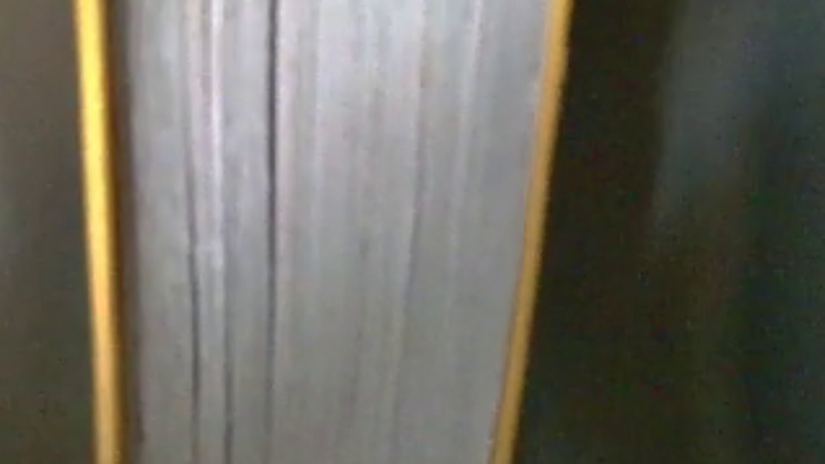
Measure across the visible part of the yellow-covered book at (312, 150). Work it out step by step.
Physical size ≈ 2.1 cm
Edge pixels: (86, 150), (548, 150)
Size in pixels = 548 - 86 = 462 px
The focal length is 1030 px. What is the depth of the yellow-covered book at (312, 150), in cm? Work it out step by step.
Depth = focal length × physical size / size in pixels = 1030 × 2.1 / 462 = 4.7 cm
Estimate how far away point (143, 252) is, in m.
0.046
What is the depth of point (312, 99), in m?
0.044
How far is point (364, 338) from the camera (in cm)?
4.7
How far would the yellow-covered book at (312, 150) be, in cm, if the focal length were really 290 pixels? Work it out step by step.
Depth = focal length × physical size / size in pixels = 290 × 2.1 / 462 = 1.3 cm
